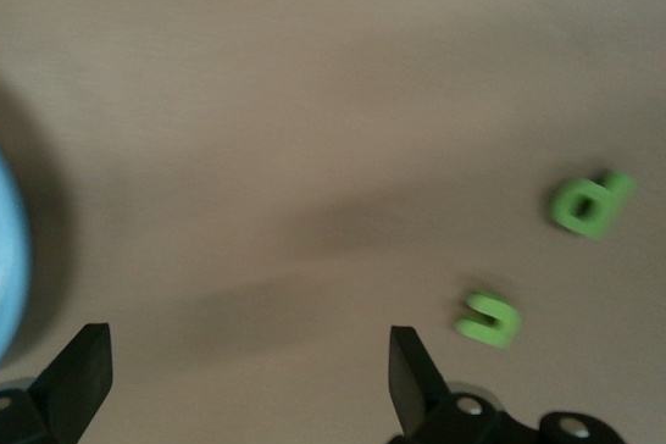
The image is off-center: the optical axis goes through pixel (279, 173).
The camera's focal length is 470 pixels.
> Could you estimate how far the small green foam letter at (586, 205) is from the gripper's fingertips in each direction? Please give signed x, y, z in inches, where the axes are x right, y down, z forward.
6.1, -1.9, 2.2
